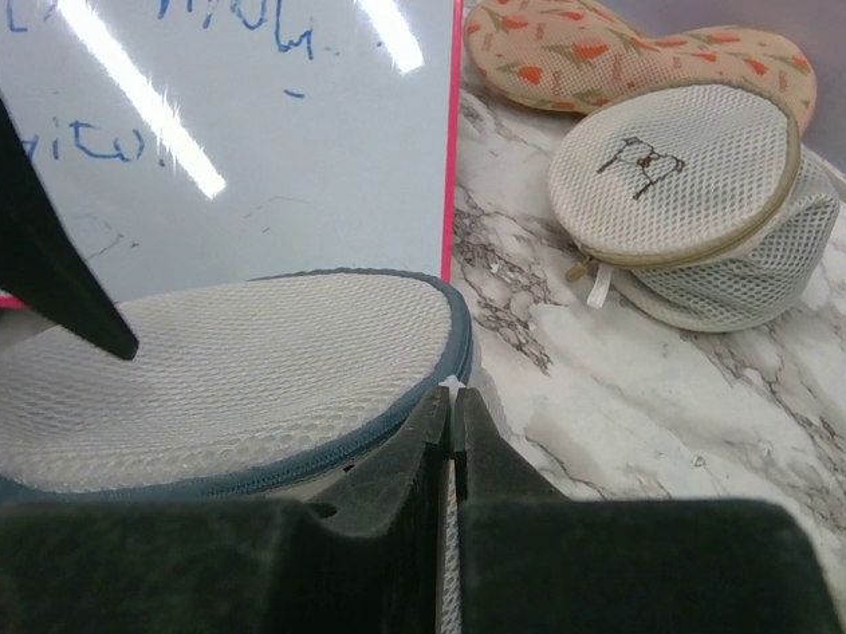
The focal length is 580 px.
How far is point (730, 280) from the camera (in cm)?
35.9
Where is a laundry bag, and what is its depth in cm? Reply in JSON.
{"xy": [693, 200], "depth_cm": 34.5}
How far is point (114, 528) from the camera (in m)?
0.033
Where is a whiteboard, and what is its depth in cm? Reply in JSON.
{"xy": [231, 123], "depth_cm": 35.0}
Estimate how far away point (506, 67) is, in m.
0.497
